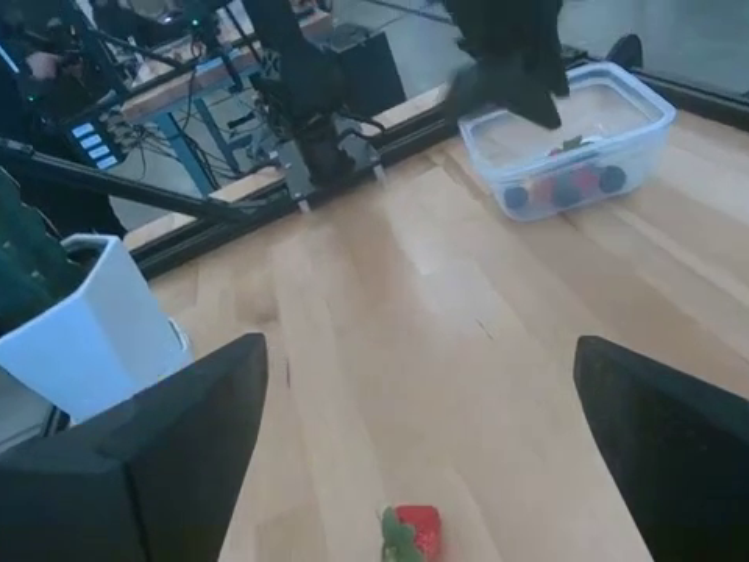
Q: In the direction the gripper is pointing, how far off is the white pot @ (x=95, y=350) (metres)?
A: It's 0.258 metres.
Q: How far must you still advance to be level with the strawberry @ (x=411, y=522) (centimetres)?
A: 11.5 centimetres.
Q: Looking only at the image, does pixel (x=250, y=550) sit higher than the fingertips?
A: No.
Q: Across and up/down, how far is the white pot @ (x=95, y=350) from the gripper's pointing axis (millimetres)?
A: Shift 240 millimetres to the left and 139 millimetres down.
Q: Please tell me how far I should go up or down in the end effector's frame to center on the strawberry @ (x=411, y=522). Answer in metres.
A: Move 0.166 metres down.
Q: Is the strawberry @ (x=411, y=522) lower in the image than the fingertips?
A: Yes.
